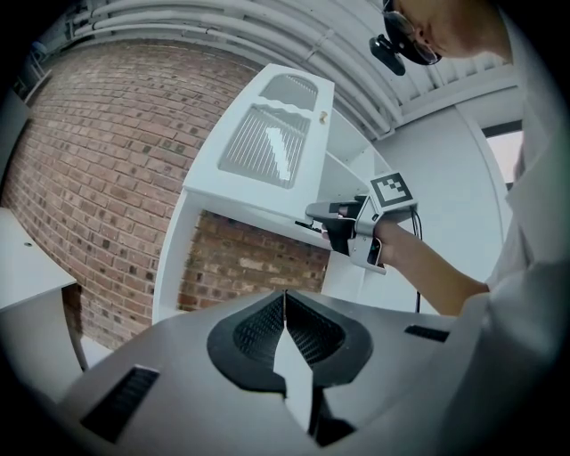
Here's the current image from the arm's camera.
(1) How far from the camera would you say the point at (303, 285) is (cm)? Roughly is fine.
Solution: 76
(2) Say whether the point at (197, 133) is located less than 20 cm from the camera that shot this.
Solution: no
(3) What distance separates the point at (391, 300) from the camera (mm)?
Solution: 581
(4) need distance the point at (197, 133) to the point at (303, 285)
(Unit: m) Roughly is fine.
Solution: 1.02
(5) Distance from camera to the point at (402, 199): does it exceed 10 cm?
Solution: yes
